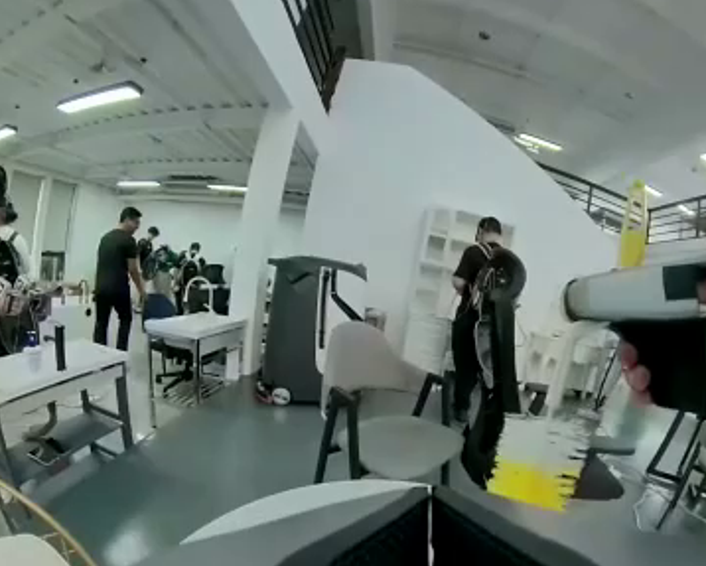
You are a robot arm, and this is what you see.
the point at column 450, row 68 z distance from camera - 577 cm.
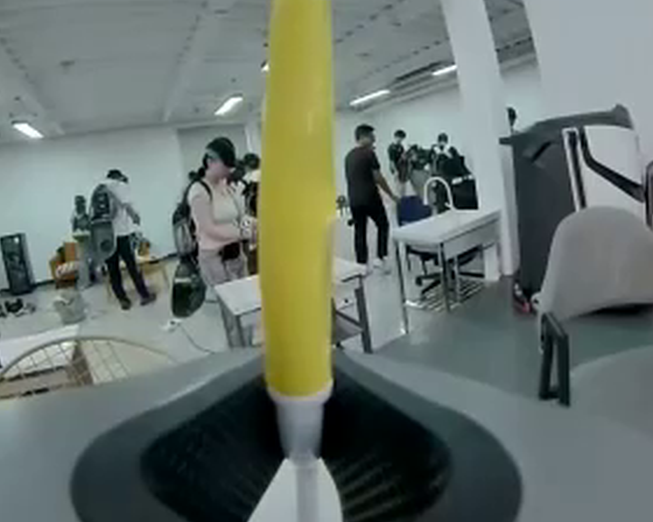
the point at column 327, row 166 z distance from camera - 7 cm.
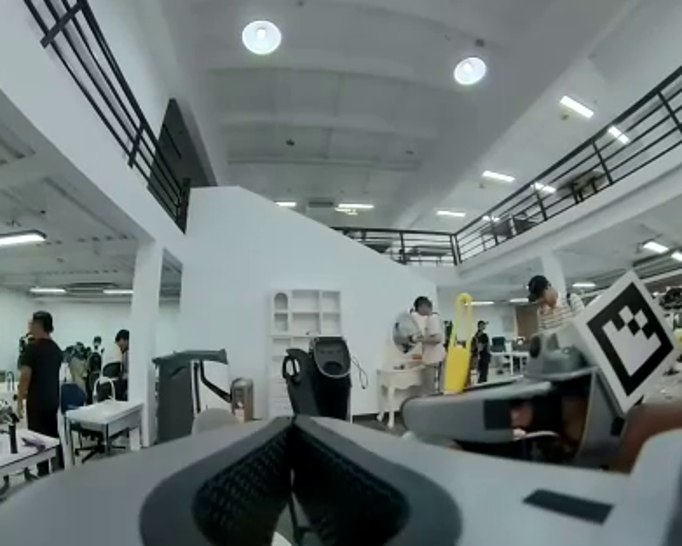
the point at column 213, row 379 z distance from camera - 213 cm.
